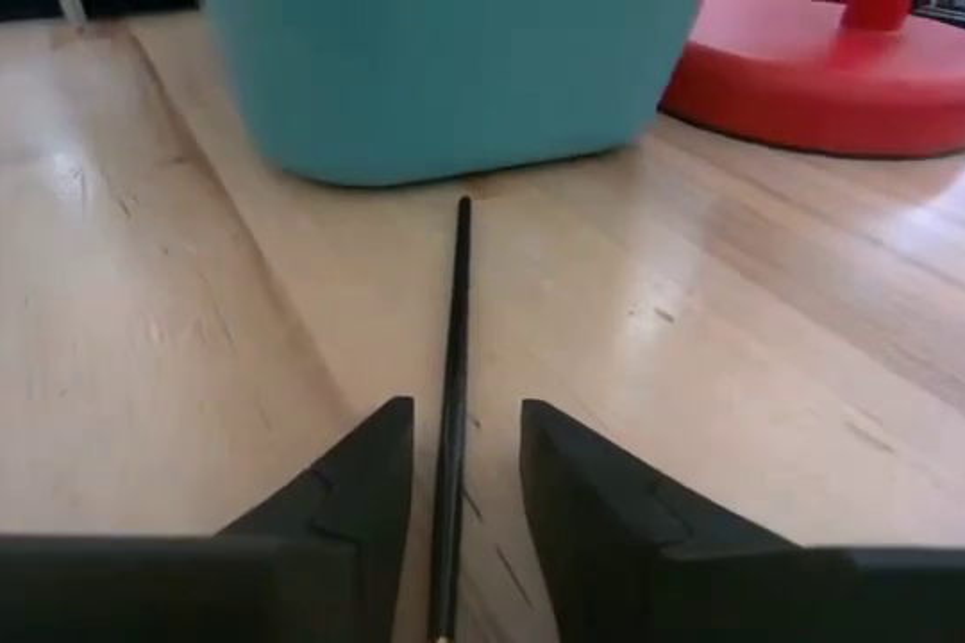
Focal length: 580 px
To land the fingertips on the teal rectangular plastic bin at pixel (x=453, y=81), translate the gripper 0.000 m left, 0.064 m up and 0.104 m forward.
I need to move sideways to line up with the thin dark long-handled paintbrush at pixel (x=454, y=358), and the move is 0.002 m left.
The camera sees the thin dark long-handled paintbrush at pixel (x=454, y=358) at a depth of 0.141 m.
